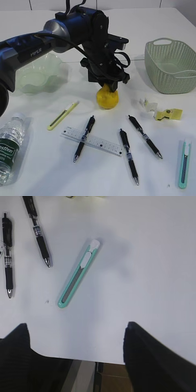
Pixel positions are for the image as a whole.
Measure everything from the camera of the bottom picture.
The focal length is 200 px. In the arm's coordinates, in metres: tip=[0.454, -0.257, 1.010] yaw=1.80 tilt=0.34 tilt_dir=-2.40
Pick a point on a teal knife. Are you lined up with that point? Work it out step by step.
Teal knife: pixel (79, 274)
Where the gripper would land: (95, 284)
Error right in the image: about -0.027 m
Error up in the image: about 0.017 m
Image right, in the arm's axes = (cos(yaw), sin(yaw)) = (cos(1.80), sin(1.80)) = (-0.227, 0.974)
Image up, in the arm's axes = (-sin(yaw), cos(yaw)) = (-0.974, -0.227)
Move = error right * image right + error up * image up = -0.027 * (-0.227, 0.974) + 0.017 * (-0.974, -0.227) = (-0.010, -0.030) m
New position = tip + move = (0.454, -0.257) + (-0.010, -0.030) = (0.444, -0.287) m
Distance to move = sqrt((-0.010)^2 + (-0.030)^2) = 0.032 m
Lined up (within 0.02 m)? 0.032 >= 0.02, so no
